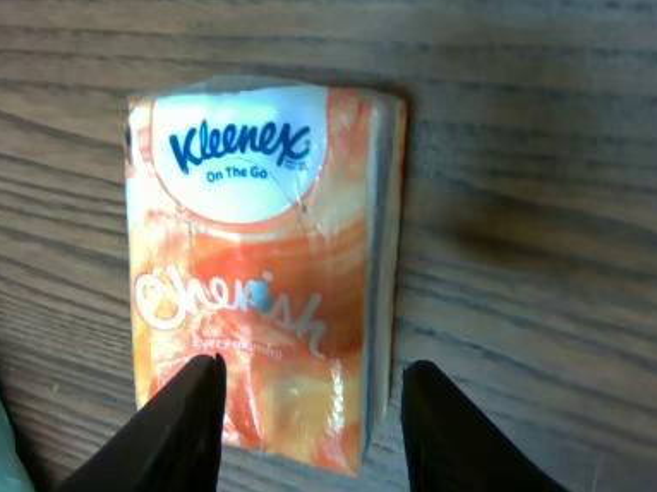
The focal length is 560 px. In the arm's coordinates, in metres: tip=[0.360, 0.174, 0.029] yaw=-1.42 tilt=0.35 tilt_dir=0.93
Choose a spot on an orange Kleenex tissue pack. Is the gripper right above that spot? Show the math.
Orange Kleenex tissue pack: pixel (263, 271)
Going straight down, the gripper lands at: (330, 359)
Gap right in the picture: about -0.013 m
Gap up in the picture: about 0.016 m
Picture right, in the arm's axes = (cos(yaw), sin(yaw)) = (cos(-1.42), sin(-1.42)) = (0.150, -0.989)
Picture up, in the arm's axes = (-sin(yaw), cos(yaw)) = (0.989, 0.150)
Move = gap right * picture right + gap up * picture up = -0.013 * (0.150, -0.989) + 0.016 * (0.989, 0.150) = (0.014, 0.015) m
Target = tip + move = (0.360, 0.174) + (0.014, 0.015) = (0.374, 0.189) m
Distance to move = sqrt(0.014^2 + 0.015^2) = 0.021 m
Lined up (within 0.02 m)? 0.021 >= 0.02, so no
